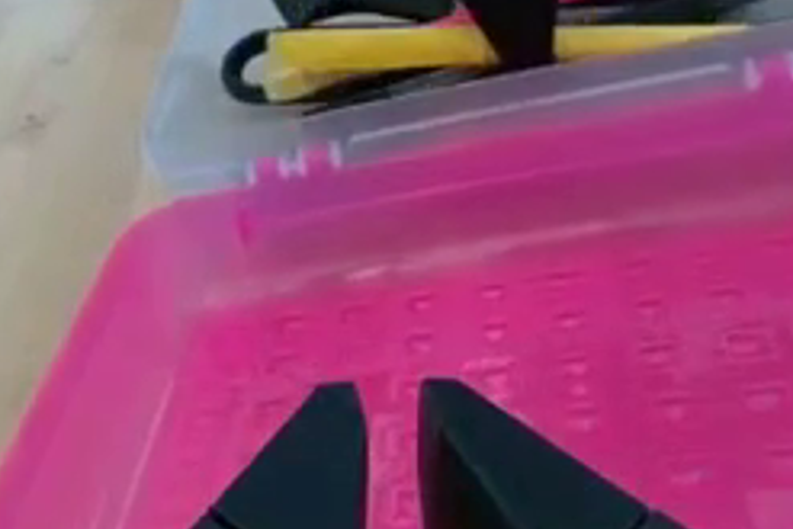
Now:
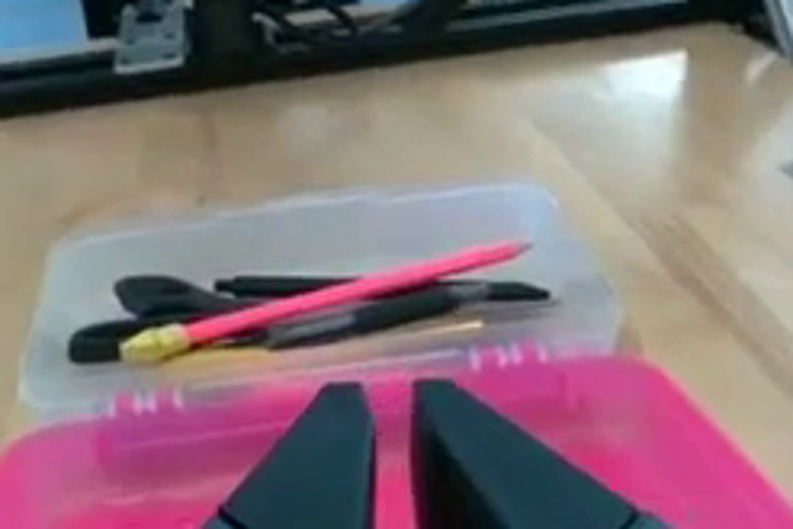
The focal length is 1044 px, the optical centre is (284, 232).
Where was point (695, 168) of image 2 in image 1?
out of view
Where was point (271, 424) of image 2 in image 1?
[445, 174]
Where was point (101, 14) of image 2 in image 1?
out of view
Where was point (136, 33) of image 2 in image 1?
out of view
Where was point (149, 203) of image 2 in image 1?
out of view
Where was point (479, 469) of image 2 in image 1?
on the gripper
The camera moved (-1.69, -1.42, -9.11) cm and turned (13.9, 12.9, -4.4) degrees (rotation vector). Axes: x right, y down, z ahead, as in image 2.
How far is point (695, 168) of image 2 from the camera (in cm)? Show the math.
In image 1: out of view, so can't triangulate
Depth ≈ 54.9 cm
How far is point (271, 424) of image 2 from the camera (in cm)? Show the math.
In image 1: (445, 174)
Lens distortion: small
Corrected for the turn = (445, 174) rotated by (-13.9, -12.9, 4.4) degrees = (202, 433)
Parallax in x = 202 - 271 = -69 px
Pixels from centre = 202 - 284 = -82 px
Depth = (focal length · move right - pixels from centre · move ahead) / parallax = (1044 · (-1.69) - (-82) · (-9.11)) / (-69) = (-1764.36 - 747.02) / (-69) = -2511.38 / (-69) = 36.4 cm
